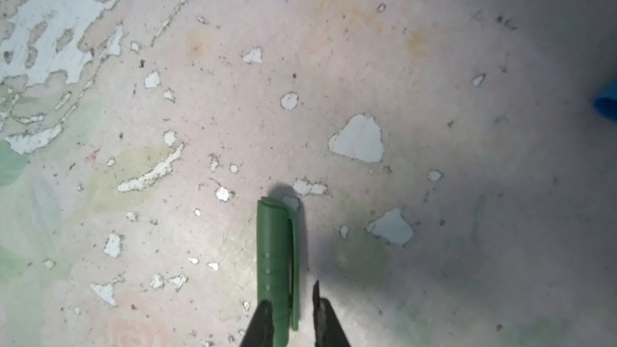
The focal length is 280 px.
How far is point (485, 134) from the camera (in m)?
0.10
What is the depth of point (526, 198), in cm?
10.2
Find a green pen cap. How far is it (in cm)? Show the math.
Location: (275, 264)
Edges: (256, 274), (299, 274)
Size in pixels = 299 − 256 = 43 px
Actual size ≈ 1.8 cm
Distance from the camera = focal length × actual size ÷ size in pixels = 280 × 1.8 ÷ 43 = 11.7 cm
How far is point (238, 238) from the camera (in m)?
0.12
